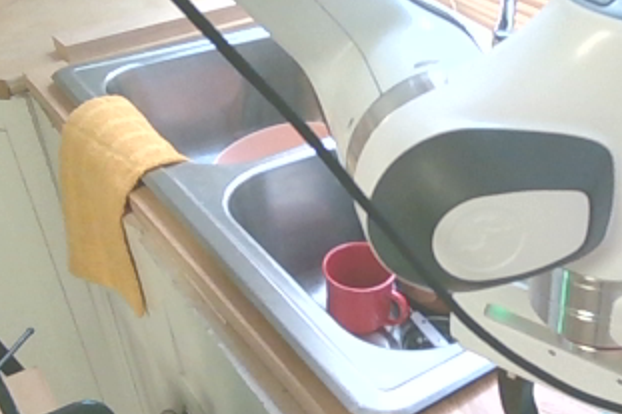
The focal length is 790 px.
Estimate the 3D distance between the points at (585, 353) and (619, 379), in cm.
2.4
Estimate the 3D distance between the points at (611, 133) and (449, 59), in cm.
8.6
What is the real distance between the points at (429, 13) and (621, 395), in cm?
24.1
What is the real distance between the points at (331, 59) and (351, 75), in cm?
1.8
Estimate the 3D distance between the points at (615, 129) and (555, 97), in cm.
3.1
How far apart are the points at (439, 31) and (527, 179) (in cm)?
12.2
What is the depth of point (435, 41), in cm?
39.1
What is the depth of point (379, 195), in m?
0.333
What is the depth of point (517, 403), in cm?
53.6
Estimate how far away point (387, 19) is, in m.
0.403
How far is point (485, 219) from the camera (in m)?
0.330
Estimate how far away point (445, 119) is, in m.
0.328
